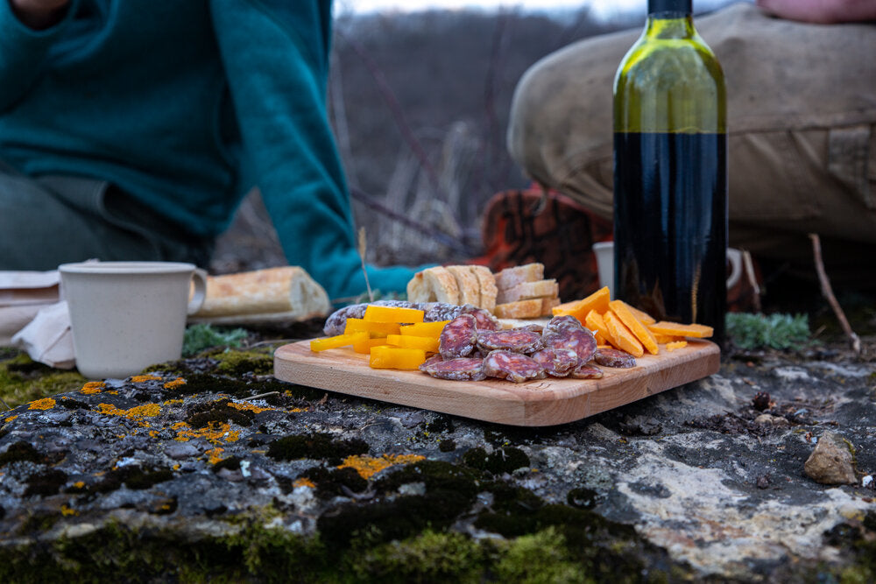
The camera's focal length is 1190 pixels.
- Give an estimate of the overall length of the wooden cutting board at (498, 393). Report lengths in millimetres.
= 265
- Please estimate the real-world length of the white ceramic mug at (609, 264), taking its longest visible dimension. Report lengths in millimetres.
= 121
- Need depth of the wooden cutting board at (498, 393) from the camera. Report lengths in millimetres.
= 684
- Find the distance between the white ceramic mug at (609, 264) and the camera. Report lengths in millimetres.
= 999
